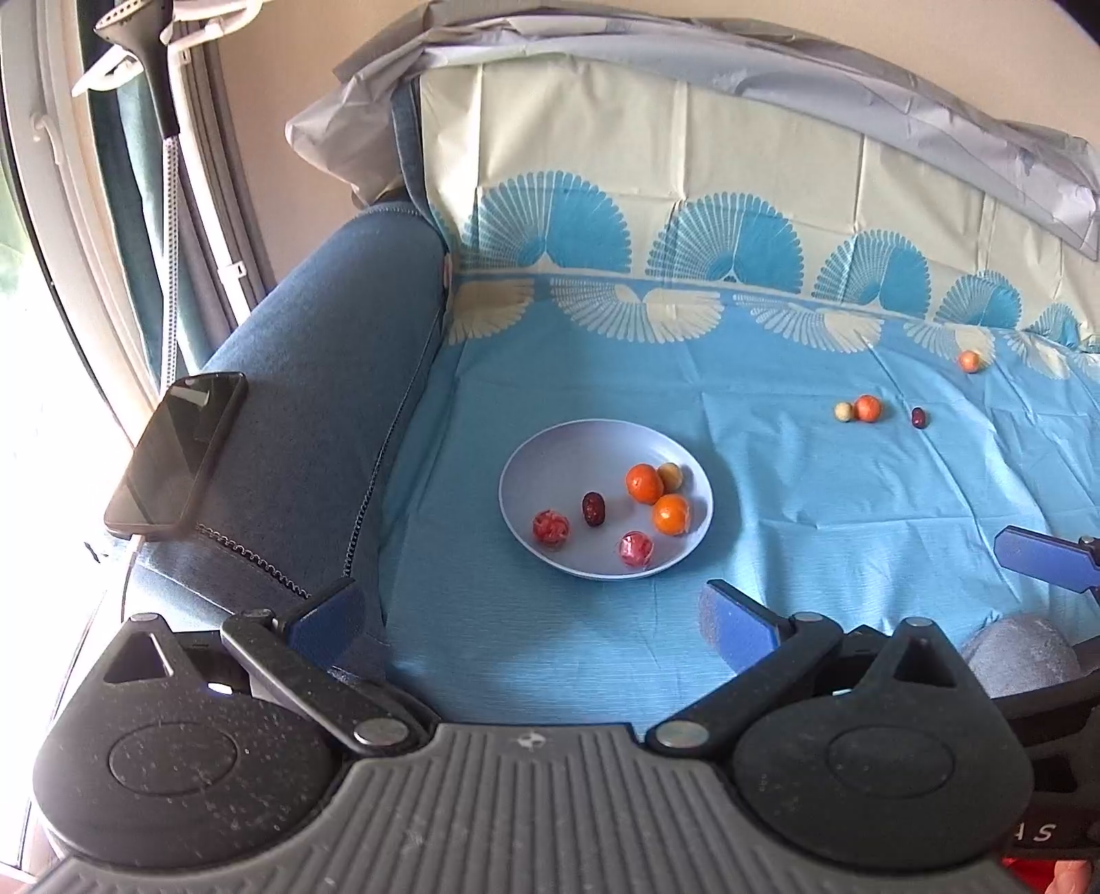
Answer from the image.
Do you know how wide the white plate @ (567, 461) is?
Options: 19.4 centimeters | 28.1 centimeters
Answer: 19.4 centimeters
Length of the straight line joining the white plate @ (567, 461) and the dark red wrinkled date @ (593, 507)?
Options: 2.4 centimeters | 4.1 centimeters | 7.2 centimeters
Answer: 7.2 centimeters
